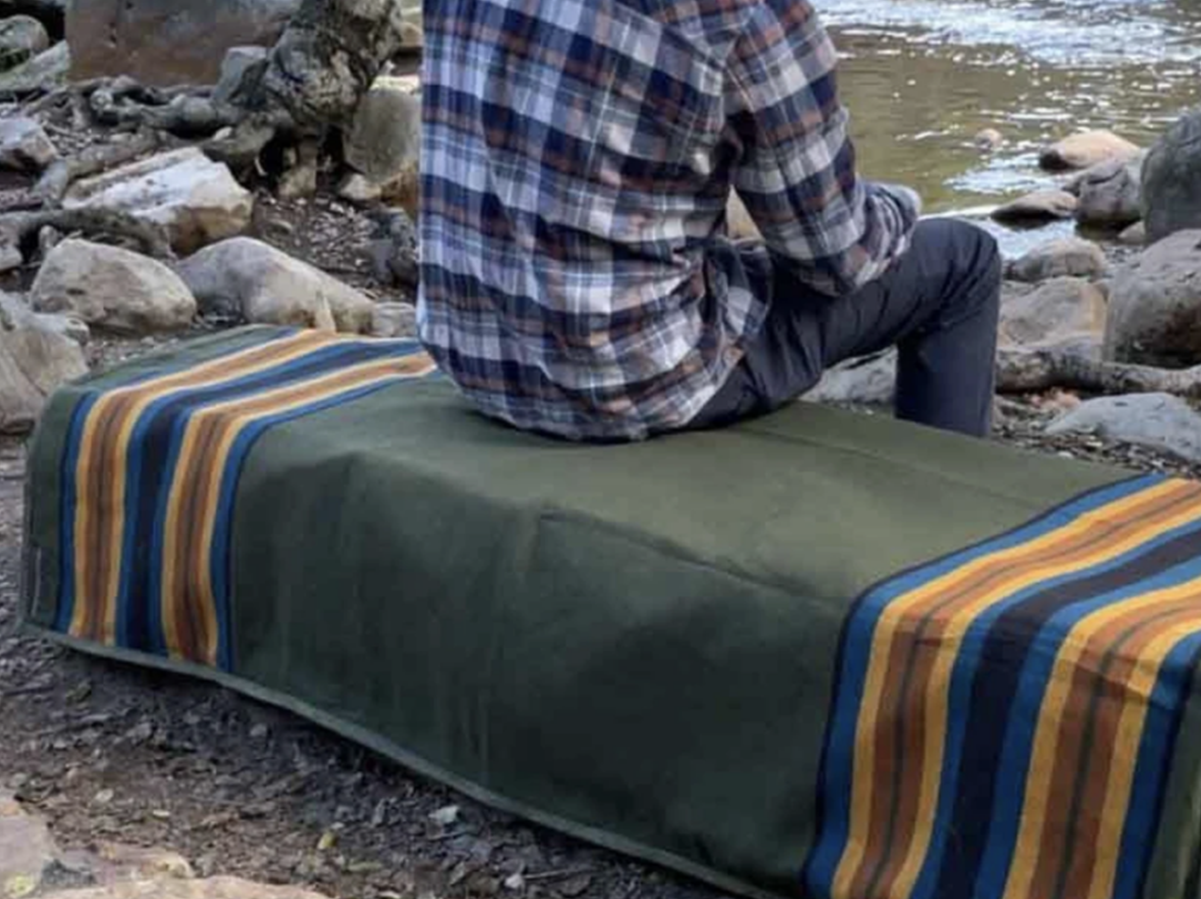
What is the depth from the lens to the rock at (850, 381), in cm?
513.7
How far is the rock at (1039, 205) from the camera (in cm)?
933.6
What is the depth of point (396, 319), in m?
5.980
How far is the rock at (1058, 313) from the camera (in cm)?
681.2
